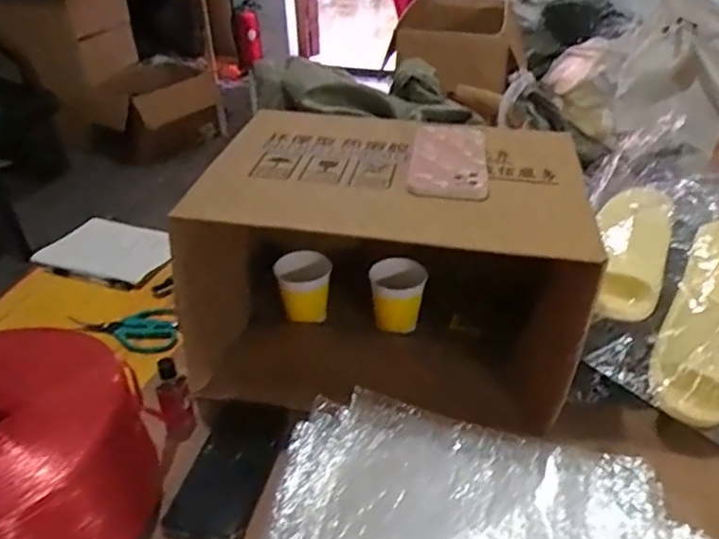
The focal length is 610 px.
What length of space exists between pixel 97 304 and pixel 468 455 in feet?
1.932

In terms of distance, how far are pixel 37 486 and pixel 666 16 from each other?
2.788 metres

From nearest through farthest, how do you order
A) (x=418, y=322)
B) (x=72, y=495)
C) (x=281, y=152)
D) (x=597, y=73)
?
(x=72, y=495) < (x=281, y=152) < (x=418, y=322) < (x=597, y=73)

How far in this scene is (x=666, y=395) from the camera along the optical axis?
0.640m

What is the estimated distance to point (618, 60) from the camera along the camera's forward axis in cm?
250.1

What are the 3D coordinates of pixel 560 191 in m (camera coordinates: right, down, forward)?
(0.209, -0.081, 0.628)

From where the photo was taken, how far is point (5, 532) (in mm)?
446

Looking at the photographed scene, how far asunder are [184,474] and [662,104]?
8.581 ft

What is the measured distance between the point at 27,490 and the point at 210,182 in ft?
1.104

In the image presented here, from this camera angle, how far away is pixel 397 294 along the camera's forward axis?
0.780m

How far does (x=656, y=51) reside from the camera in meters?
2.374

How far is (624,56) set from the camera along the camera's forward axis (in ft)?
8.176

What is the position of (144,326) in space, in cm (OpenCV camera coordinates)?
(-29.1, 7.7, 84.1)

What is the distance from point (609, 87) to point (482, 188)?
2173 mm

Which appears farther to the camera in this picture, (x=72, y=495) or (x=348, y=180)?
(x=348, y=180)

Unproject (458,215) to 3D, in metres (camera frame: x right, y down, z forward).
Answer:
(0.097, -0.053, 0.593)

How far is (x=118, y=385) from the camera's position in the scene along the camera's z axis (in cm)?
56.8

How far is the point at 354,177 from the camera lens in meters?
0.657

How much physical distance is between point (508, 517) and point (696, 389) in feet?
0.843

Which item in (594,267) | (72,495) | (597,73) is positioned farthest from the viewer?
(597,73)

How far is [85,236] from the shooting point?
41.33 inches
